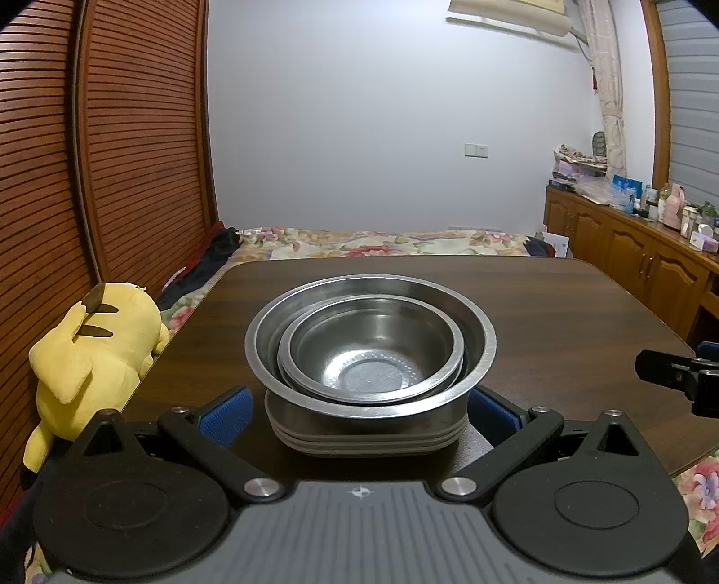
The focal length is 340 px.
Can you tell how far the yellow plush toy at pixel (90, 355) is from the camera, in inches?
Around 19.2 inches.
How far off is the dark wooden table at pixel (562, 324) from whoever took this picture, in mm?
Looks like 364 millimetres.
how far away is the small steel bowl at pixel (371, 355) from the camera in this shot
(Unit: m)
Roughly 0.277 metres.
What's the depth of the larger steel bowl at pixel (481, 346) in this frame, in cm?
20.7 centimetres.
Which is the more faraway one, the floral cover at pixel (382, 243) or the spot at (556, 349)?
It's the floral cover at pixel (382, 243).
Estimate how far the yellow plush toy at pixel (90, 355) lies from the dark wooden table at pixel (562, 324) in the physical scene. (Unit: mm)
I get 794 millimetres.
